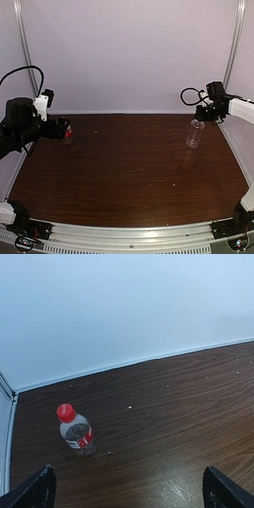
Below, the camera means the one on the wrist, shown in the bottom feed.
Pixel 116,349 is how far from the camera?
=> around 59.6 cm
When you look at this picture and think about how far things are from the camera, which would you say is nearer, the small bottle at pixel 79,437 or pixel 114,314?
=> the small bottle at pixel 79,437
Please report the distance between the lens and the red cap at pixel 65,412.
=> around 29.0 cm
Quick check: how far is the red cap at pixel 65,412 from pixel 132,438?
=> around 19.4 cm
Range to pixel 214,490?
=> around 7.4 cm
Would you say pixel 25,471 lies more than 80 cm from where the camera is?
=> no
